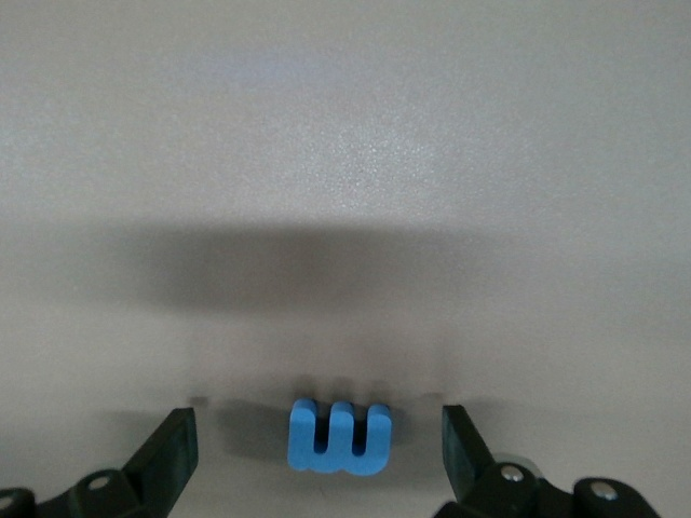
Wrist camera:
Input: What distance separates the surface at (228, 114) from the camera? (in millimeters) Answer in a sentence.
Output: The surface at (228, 114) lies at roughly 141 millimeters from the camera.
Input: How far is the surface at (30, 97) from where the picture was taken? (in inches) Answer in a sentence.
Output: In this image, the depth of the surface at (30, 97) is roughly 5.5 inches.
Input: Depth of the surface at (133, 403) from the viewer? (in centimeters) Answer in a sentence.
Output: From the lens, the surface at (133, 403) is about 15.2 centimeters away.
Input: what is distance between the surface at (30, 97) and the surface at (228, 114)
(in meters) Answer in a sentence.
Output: The distance from the surface at (30, 97) to the surface at (228, 114) is 0.067 meters.
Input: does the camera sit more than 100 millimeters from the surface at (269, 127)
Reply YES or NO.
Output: YES.
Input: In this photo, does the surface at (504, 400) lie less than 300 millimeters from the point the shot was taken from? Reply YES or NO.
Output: YES.
